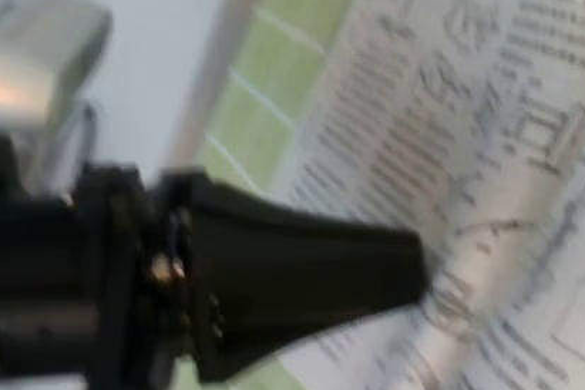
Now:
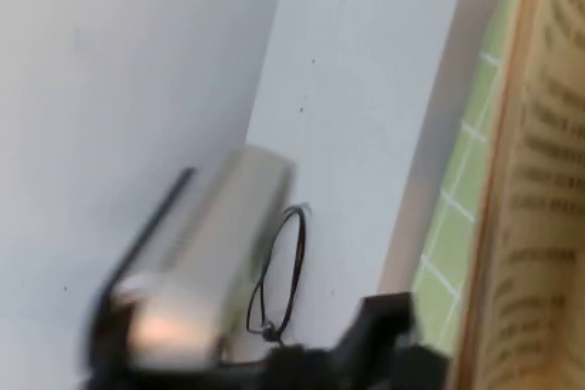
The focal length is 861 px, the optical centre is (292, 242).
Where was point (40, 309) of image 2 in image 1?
out of view
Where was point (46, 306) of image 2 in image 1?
out of view
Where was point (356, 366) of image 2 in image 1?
moved
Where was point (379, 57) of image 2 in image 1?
out of view
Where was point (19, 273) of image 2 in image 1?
out of view
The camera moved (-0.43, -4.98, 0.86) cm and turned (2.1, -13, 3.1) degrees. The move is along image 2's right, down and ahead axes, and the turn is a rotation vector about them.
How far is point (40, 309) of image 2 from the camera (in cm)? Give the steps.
In image 1: out of view, so can't triangulate
Depth by eye ≈ 108.0 cm
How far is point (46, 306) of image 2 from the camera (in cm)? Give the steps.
In image 1: out of view, so can't triangulate
Depth by eye ≈ 107.9 cm
